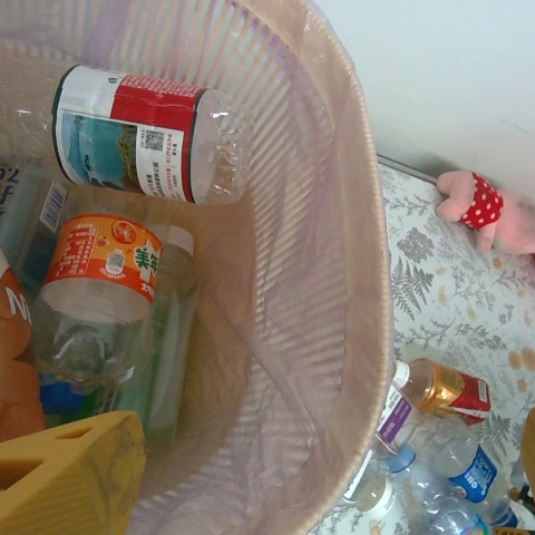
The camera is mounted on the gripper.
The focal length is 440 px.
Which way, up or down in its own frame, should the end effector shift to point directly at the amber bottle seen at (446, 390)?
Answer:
down
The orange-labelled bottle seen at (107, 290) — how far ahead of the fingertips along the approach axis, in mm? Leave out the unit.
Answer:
128
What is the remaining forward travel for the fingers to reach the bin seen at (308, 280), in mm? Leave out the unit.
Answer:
114
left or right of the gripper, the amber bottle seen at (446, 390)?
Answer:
right
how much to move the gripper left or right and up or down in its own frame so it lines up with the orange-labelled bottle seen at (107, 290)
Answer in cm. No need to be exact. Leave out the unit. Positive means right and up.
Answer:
(-12, -4)
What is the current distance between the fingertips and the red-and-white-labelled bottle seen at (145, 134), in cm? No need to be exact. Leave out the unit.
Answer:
17
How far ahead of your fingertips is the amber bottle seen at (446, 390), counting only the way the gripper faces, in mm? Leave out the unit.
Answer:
321
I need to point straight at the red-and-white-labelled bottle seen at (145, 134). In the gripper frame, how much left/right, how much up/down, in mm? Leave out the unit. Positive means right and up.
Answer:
(-89, 40)
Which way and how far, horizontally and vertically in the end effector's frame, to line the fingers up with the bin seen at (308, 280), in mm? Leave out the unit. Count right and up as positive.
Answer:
(-11, -22)
